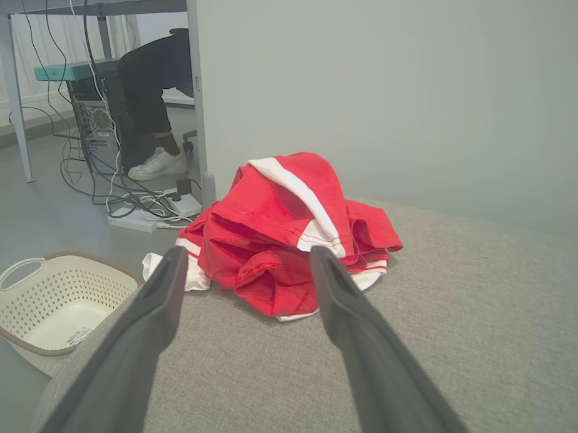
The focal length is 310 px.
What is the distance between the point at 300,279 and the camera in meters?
0.28

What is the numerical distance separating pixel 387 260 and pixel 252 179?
0.527 feet

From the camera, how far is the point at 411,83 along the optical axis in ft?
2.22

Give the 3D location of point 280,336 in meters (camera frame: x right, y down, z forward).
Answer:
(-0.007, 0.103, 0.260)

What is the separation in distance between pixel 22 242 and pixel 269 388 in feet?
4.07

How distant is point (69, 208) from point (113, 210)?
22.9cm

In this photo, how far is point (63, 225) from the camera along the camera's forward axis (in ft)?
3.64

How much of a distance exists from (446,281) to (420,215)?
0.519 ft

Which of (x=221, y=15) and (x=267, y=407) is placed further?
(x=221, y=15)

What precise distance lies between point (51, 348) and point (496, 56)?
1.09m

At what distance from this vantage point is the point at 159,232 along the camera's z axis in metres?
1.11

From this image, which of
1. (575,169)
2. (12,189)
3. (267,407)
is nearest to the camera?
(267,407)

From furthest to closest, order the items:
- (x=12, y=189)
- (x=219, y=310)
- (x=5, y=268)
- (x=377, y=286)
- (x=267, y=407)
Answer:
(x=12, y=189)
(x=5, y=268)
(x=377, y=286)
(x=219, y=310)
(x=267, y=407)

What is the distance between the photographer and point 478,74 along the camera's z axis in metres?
0.64

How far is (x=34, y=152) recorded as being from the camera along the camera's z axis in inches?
67.79

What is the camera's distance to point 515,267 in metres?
0.36

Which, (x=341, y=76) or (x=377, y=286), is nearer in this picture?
(x=377, y=286)

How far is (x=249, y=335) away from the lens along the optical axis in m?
0.26

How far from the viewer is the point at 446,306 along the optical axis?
29.6 cm

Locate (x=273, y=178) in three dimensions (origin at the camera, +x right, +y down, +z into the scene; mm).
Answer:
(-15, -37, 307)

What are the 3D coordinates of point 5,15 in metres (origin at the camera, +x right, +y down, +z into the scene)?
(-0.977, -0.707, 0.957)

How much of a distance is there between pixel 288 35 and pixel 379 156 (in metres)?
0.34

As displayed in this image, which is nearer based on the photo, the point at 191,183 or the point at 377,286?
the point at 377,286
